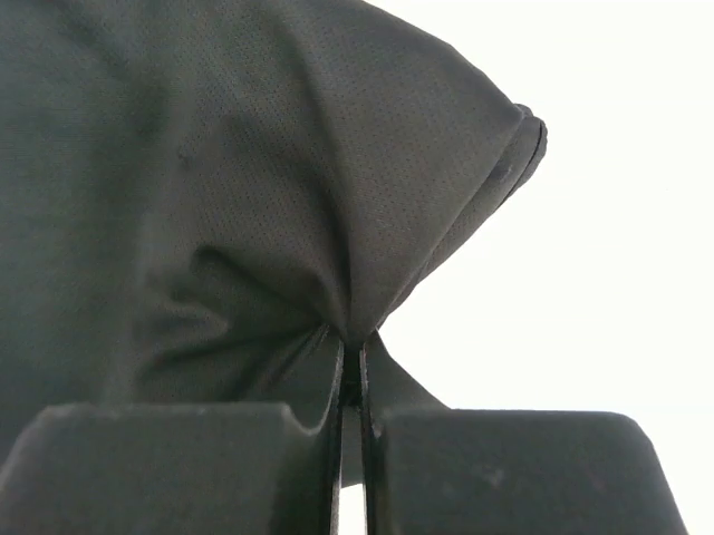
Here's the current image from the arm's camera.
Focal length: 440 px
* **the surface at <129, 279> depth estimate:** 5.5 in
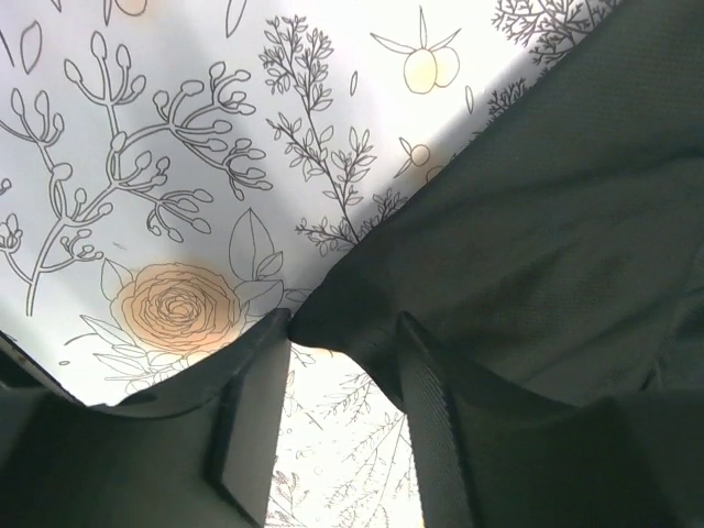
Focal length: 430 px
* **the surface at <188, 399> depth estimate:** 2.9 in
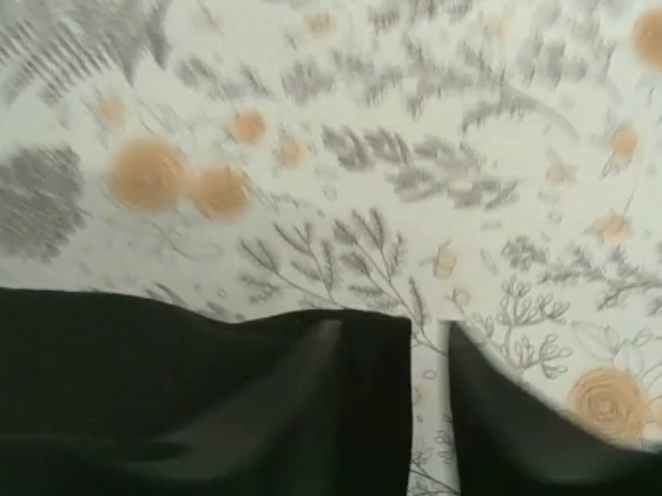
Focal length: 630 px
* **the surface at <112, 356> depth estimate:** 12.4 in
